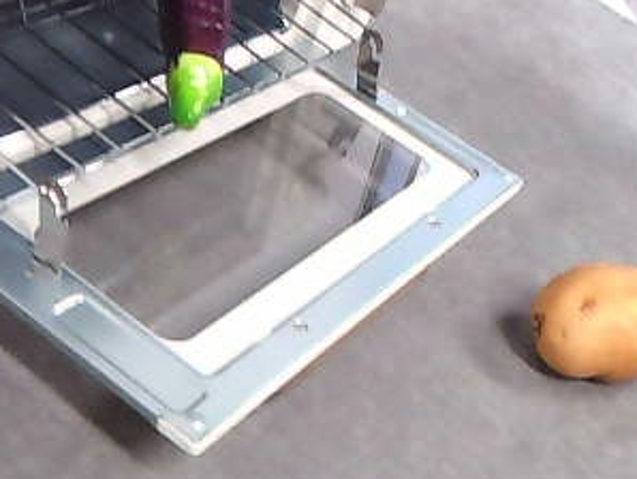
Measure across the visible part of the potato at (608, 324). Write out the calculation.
Real size: about 6.4 cm
Endpoints: (608, 264), (608, 383)
Apparent size = 383 - 264 = 119 px
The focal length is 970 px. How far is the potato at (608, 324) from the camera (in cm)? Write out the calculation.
Depth = focal length * real size / apparent size = 970 * 6.4 / 119 = 52.2 cm
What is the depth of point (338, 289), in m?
0.449
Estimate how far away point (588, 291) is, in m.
0.505
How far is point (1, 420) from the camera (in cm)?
40.2
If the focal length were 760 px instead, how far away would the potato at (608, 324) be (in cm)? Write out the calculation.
Depth = focal length * real size / apparent size = 760 * 6.4 / 119 = 40.9 cm
